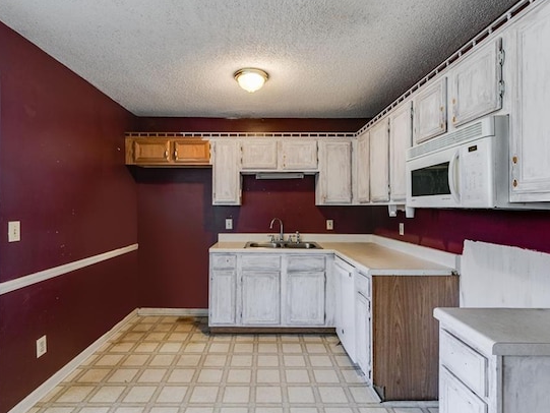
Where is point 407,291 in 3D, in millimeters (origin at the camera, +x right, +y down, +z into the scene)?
(890, 573, 2291)

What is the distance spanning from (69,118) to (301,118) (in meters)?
2.46

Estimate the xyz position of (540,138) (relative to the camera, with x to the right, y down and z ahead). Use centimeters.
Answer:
(104, -26, 134)

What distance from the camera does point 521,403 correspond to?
1.17 meters

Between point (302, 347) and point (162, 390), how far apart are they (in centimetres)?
131

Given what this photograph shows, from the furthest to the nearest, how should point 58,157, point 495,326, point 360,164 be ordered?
point 360,164 → point 58,157 → point 495,326

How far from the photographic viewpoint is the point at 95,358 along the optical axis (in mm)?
2851

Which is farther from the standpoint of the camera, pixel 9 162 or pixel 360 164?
pixel 360 164

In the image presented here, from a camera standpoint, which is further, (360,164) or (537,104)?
(360,164)

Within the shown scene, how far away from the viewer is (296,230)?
4.08 m

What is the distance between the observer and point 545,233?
1671 millimetres

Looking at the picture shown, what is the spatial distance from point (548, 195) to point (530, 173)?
0.12 meters

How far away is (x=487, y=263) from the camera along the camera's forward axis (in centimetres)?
205

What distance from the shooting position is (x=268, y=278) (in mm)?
3451

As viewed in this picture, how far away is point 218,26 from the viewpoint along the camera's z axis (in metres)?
2.02

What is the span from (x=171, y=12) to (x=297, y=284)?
259 centimetres

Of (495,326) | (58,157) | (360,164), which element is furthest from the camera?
(360,164)

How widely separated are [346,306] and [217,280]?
132 centimetres

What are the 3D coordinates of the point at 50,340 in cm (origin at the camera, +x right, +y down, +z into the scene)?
(-161, 96, 237)

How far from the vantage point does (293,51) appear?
92.1 inches

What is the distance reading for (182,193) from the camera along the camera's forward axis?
4050mm

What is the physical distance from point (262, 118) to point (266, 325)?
236 centimetres

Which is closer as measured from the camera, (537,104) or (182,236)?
(537,104)
